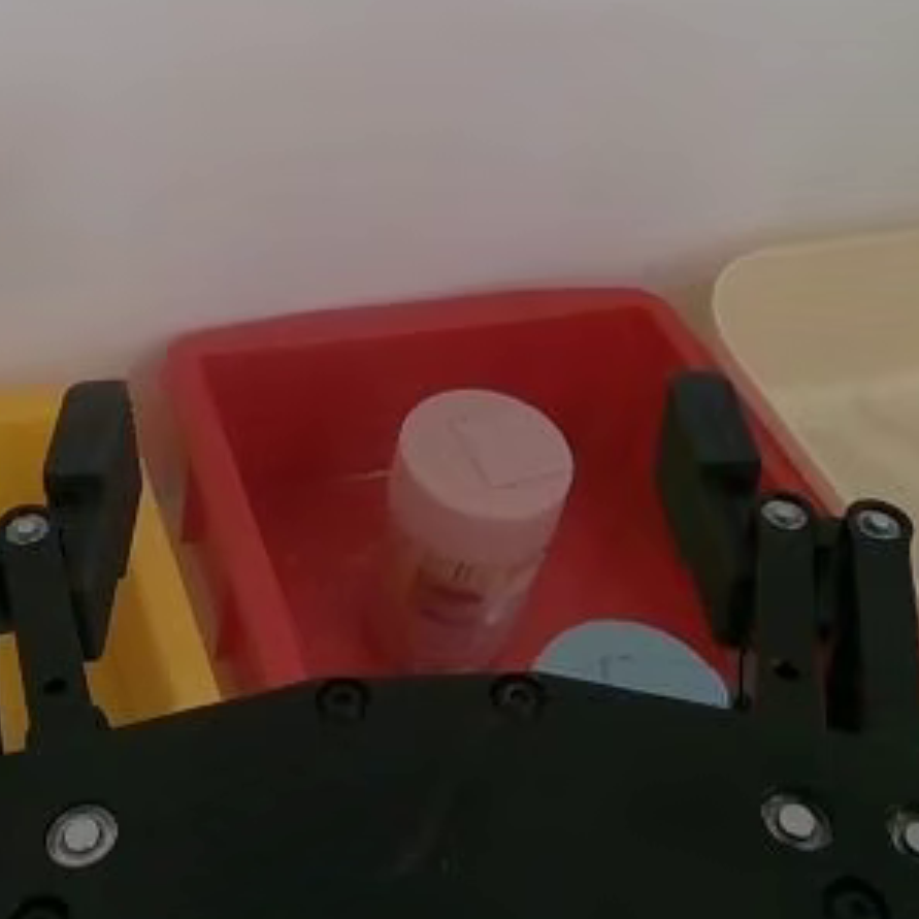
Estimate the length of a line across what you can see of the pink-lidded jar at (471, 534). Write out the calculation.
Real size: about 4.6 cm
Edge pixels: (390, 515), (547, 552)
Size in pixels = sqrt((547 - 390)^2 + (552 - 515)^2) = 161 px
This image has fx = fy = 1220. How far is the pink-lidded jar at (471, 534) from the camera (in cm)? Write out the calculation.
Depth = focal length * real size / size in pixels = 1220 * 4.6 / 161 = 34.9 cm
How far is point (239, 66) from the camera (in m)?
0.335
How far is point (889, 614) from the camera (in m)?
0.141
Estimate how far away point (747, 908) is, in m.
0.100
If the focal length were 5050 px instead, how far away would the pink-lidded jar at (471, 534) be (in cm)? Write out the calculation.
Depth = focal length * real size / size in pixels = 5050 * 4.6 / 161 = 144.3 cm
